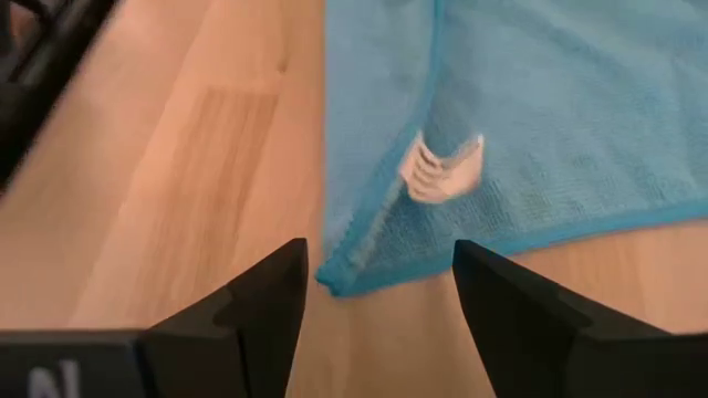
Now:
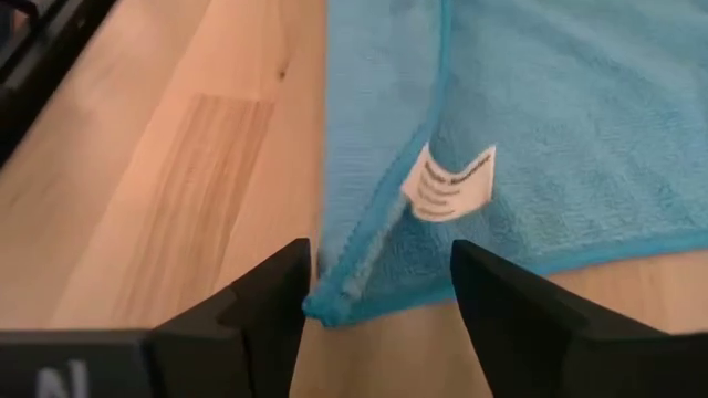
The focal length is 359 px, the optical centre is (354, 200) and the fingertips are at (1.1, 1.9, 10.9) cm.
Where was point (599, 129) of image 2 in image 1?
[581, 115]
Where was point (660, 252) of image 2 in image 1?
[636, 227]
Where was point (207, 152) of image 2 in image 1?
[217, 142]
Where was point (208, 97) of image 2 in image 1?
[215, 91]
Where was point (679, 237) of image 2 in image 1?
[653, 212]
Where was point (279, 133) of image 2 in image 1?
[283, 123]
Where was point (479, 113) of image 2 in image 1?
[470, 102]
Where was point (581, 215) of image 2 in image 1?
[564, 194]
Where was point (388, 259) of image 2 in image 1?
[387, 236]
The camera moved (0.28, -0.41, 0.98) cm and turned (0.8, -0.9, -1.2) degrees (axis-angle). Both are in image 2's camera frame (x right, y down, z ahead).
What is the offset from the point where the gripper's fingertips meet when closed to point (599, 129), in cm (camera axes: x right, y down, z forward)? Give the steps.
Same point in image 1: (581, 115)
Lens distortion: small
Without the rotation = (581, 115) rotated by (-0.8, 0.9, 1.2) degrees = (590, 124)
Shift in x = 590 - 599 = -9 px, too small to triangulate
Depth by eye ~ 13.2 cm
Right of the camera = (x - centre x) * depth / focal length = (599 - 354) * 13.2 / 359 = 9.0 cm
Down from the camera = (y - centre y) * depth / focal length = (129 - 200) * 13.2 / 359 = -2.6 cm
From the fingertips = (right, down, depth) - fingertips = (9.0, -2.6, 13.2) - (1.1, 1.9, 10.9) = (7.9, -4.5, 2.3) cm
Between the fingers? no
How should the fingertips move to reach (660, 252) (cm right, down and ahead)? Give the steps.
Same point in image 1: (636, 227)
Lens distortion: small
Without the rotation = (636, 227) rotated by (-0.8, 0.9, 1.2) degrees = (645, 238)
Shift in x = 645 - 660 = -15 px
Pixels from centre = 645 - 354 = 291 px
Depth = (focal length * move right - pixels from centre * move ahead) / shift = (359 * 0.28 - 291 * 0.98) / (-15) = (100.52 - 285.18) / (-15) = -184.66 / (-15) = 12.3 cm
Right of the camera = (x - centre x) * depth / focal length = (660 - 354) * 12.3 / 359 = 10.5 cm
Down from the camera = (y - centre y) * depth / focal length = (252 - 200) * 12.3 / 359 = 1.8 cm
From the fingertips = (right, down, depth) - fingertips = (10.5, 1.8, 12.3) - (1.1, 1.9, 10.9) = (9.4, -0.1, 1.4) cm
Between the fingers? no
